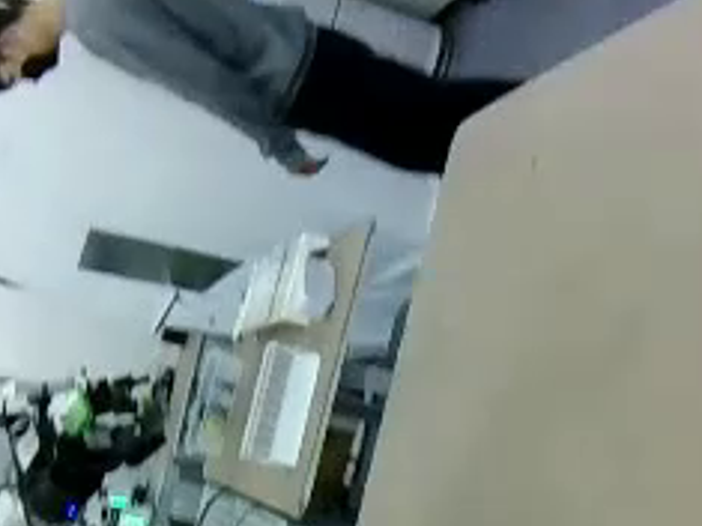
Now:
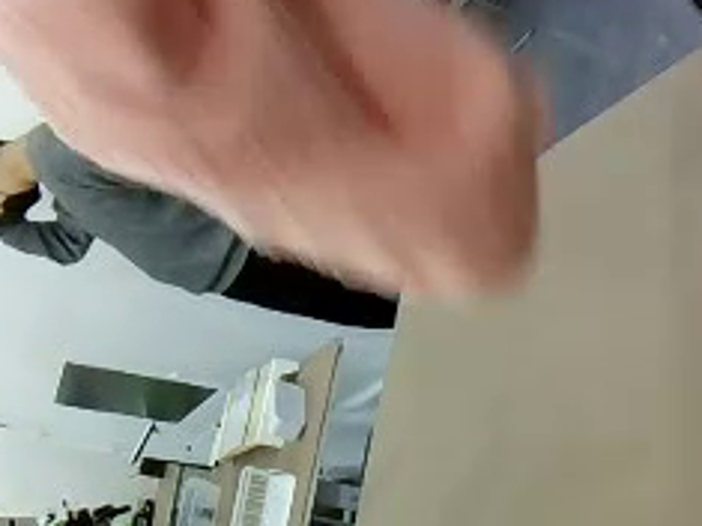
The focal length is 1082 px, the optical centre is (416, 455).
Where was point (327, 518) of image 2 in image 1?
[348, 397]
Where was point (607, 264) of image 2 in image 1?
[669, 166]
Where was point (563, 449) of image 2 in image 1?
[610, 360]
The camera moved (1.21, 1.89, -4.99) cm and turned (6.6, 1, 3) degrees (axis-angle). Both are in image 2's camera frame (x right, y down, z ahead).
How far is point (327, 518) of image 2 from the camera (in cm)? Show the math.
Match in image 1: (348, 397)
Lens distortion: small
With the camera's turn undone = (348, 397) rotated by (-6.6, -1, -3) degrees = (329, 526)
Shift in y = 526 - 518 = 8 px, too small to triangulate
Depth by eye ≈ 229.0 cm
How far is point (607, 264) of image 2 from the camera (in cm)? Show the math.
Match in image 1: (669, 166)
Lens distortion: too large to triangulate
Depth by eye ≈ 82.9 cm
